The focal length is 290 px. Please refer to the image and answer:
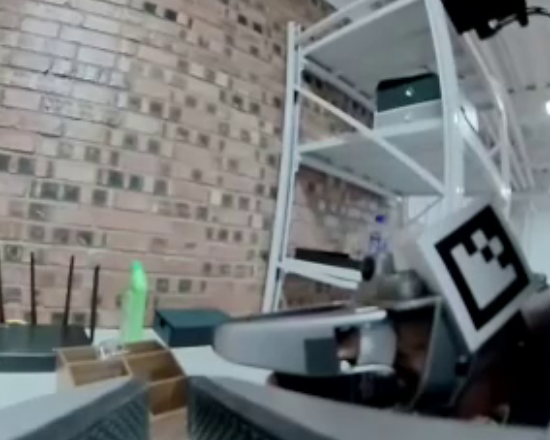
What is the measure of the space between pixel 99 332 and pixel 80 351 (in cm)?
36.5

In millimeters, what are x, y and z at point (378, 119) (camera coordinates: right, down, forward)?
(330, -304, 934)

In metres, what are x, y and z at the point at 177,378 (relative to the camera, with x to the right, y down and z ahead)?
(-0.140, 0.257, 0.413)

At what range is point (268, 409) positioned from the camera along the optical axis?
0.078 m

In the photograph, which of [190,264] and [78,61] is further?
[190,264]

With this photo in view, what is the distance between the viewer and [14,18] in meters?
0.491

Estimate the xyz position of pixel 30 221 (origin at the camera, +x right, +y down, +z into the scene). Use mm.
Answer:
(-605, -1, 557)

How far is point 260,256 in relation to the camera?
108.4 centimetres

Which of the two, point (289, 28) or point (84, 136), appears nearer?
point (84, 136)

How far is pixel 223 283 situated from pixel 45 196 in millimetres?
635

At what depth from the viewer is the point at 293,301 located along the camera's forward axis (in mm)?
1205

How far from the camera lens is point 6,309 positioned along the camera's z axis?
0.508m

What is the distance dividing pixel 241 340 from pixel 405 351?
0.344 ft

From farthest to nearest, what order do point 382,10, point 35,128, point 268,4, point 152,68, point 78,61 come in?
point 268,4 → point 382,10 → point 152,68 → point 78,61 → point 35,128

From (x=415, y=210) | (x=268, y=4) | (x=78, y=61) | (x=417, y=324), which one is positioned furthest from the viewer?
(x=415, y=210)

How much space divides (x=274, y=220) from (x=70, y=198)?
0.718 metres

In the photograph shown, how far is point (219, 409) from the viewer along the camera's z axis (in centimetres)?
8.4

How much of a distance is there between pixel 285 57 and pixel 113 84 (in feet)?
2.410

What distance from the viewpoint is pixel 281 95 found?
1.148 metres

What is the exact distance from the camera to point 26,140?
0.545 meters

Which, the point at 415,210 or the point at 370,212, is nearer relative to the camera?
the point at 370,212

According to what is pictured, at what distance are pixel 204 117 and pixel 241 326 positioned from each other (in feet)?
2.852

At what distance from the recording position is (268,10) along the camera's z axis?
1.114 meters
